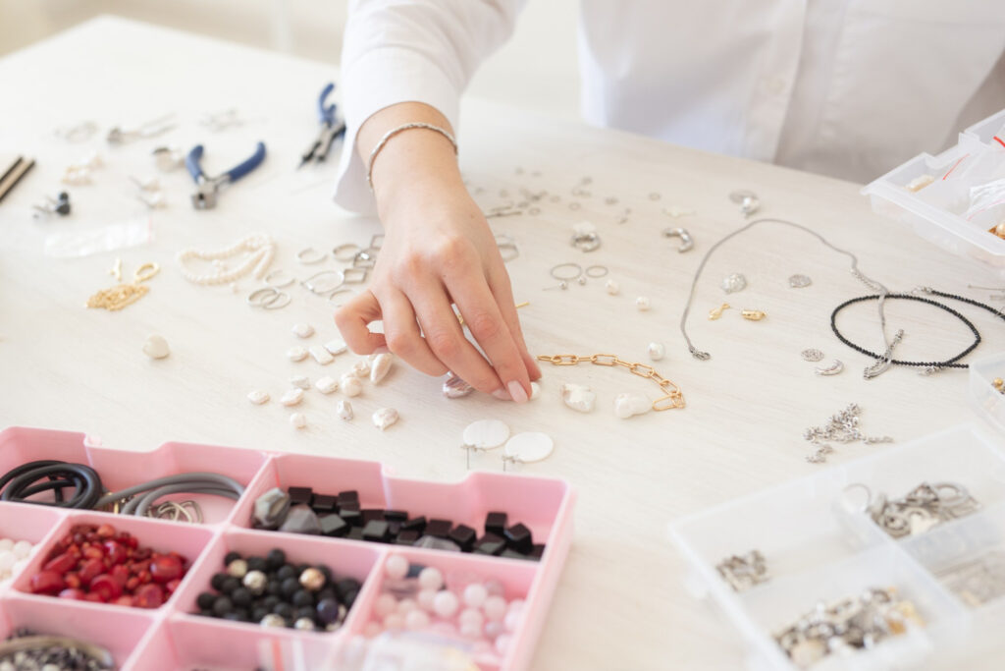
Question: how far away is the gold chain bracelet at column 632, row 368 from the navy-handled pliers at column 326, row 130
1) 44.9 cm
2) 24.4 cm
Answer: 1) 44.9 cm

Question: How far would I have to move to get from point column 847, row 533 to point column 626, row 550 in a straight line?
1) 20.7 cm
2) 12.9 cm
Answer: 2) 12.9 cm

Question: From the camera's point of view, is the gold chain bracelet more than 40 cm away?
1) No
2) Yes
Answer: 2) Yes

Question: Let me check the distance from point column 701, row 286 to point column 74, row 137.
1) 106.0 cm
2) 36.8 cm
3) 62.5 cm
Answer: 3) 62.5 cm

